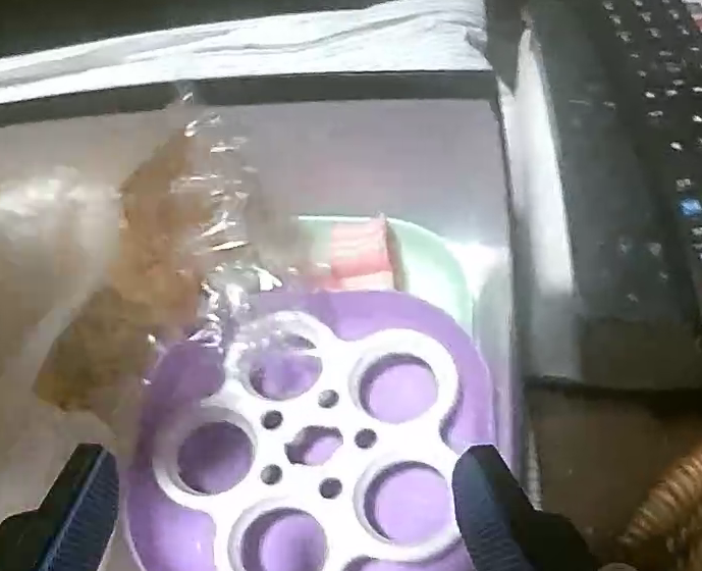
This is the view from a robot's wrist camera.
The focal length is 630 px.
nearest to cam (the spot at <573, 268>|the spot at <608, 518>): the spot at <573, 268>
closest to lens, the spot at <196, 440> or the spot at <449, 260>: the spot at <196, 440>
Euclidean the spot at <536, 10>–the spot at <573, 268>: 0.14 m
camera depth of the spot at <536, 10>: 0.26 m
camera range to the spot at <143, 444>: 0.22 m
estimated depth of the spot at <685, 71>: 0.20 m
